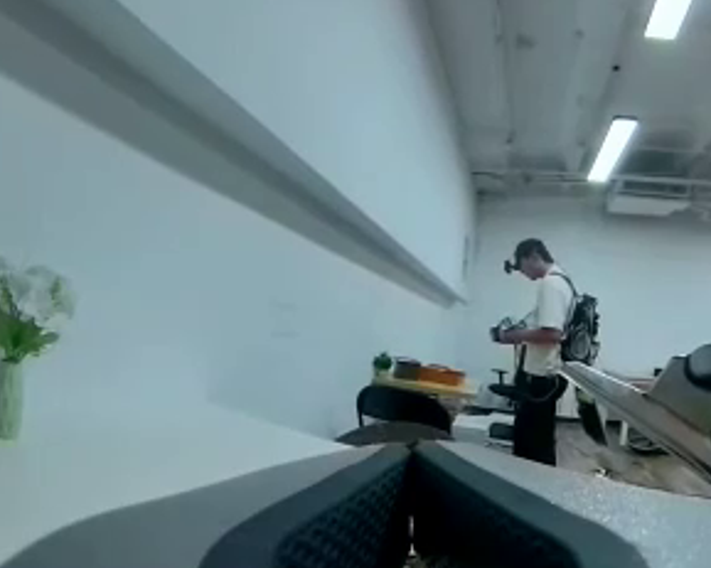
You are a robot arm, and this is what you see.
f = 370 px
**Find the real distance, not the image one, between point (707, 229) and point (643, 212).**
3.8 ft

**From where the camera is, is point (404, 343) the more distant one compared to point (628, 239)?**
no

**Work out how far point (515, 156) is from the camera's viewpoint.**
13.7 ft

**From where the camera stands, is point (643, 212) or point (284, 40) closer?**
point (284, 40)

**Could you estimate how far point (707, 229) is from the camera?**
12.5 ft

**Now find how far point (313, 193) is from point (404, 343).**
5.5 ft

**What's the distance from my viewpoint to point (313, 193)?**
4.6 ft

